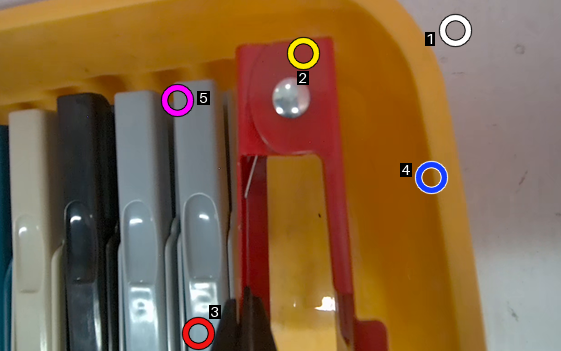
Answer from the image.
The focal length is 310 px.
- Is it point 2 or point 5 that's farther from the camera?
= point 5
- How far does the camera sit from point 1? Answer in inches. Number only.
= 7
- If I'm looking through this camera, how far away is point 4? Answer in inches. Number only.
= 4
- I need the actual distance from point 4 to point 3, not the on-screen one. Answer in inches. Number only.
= 5
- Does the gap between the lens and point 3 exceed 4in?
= Yes.
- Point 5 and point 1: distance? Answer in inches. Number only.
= 6
